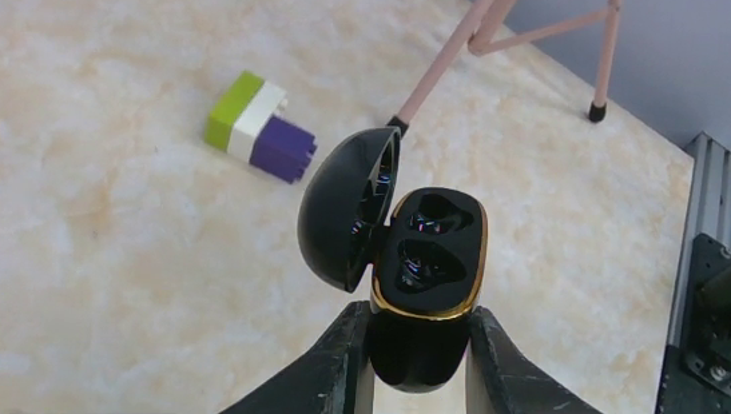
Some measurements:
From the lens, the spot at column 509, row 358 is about 101 millimetres away.
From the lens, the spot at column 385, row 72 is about 608 millimetres away.
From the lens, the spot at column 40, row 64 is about 469 millimetres away.
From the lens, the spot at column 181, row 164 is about 457 millimetres away.
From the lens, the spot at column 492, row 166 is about 581 millimetres away.
